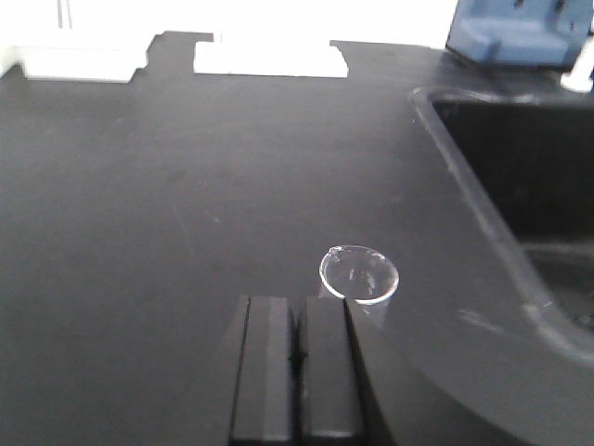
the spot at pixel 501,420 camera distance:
27 cm.
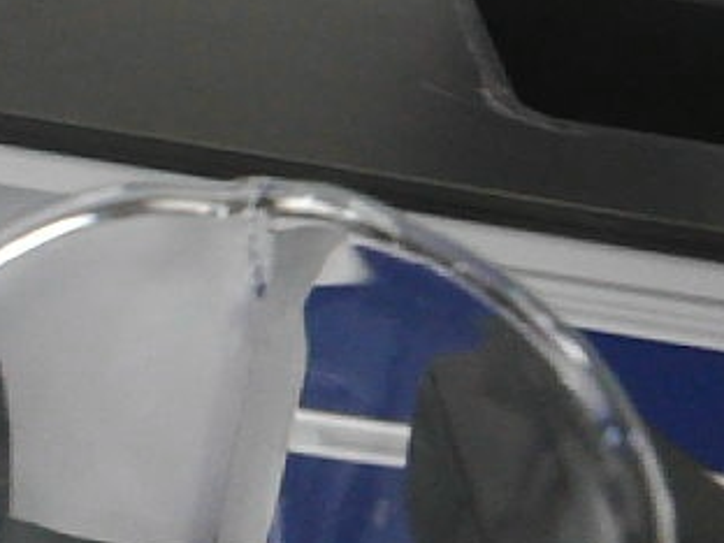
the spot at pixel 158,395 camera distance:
12 cm.
